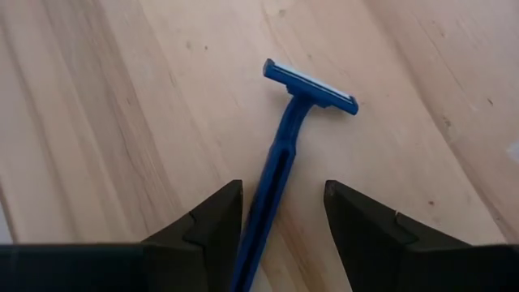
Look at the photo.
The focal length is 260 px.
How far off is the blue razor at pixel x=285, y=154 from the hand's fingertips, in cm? 1.7 centimeters away.
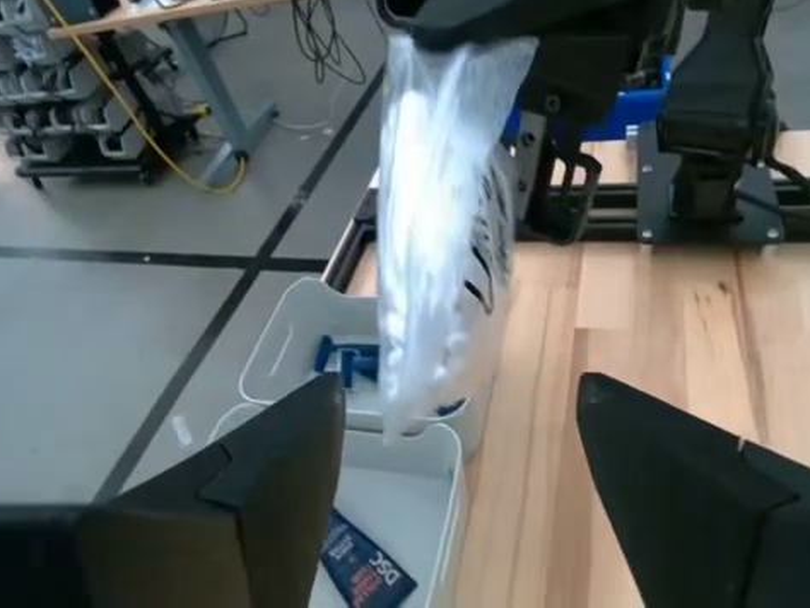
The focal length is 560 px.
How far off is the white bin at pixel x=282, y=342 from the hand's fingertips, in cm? 41.4 centimeters away.
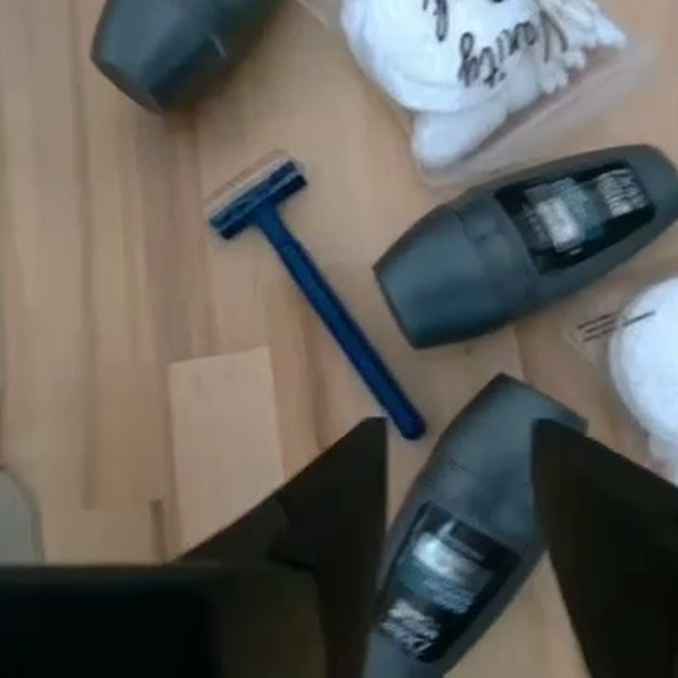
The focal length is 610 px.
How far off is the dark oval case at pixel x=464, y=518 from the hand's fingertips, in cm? 7.8 centimeters away.
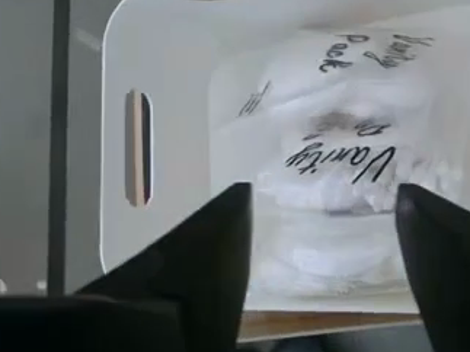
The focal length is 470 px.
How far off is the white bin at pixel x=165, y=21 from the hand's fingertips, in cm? 15.4 centimeters away.
